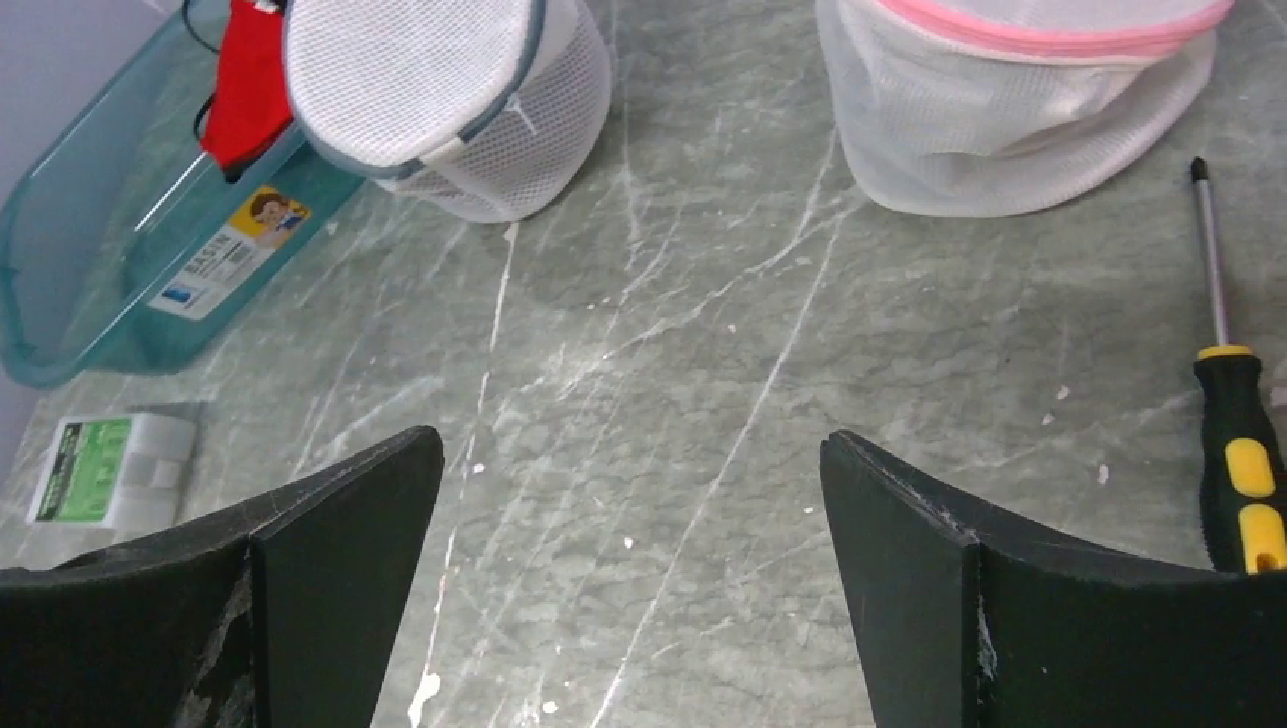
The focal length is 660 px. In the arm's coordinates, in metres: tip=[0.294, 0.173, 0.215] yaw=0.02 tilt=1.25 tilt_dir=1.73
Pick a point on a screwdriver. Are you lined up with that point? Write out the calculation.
Screwdriver: pixel (1237, 457)
Going straight down, the gripper lands at: (808, 531)
Error right in the picture ~ 0.171 m
Error up in the picture ~ 0.019 m
Picture right, in the arm's axes = (cos(yaw), sin(yaw)) = (cos(0.02), sin(0.02)) = (1.000, 0.020)
Picture up, in the arm's axes = (-sin(yaw), cos(yaw)) = (-0.020, 1.000)
Move = error right * picture right + error up * picture up = 0.171 * (1.000, 0.020) + 0.019 * (-0.020, 1.000) = (0.171, 0.022) m
Target = tip + move = (0.294, 0.173) + (0.171, 0.022) = (0.465, 0.195) m
Length of the move = sqrt(0.171**2 + 0.022**2) = 0.172 m
Lined up (within 0.02 m)? 0.172 >= 0.02, so no
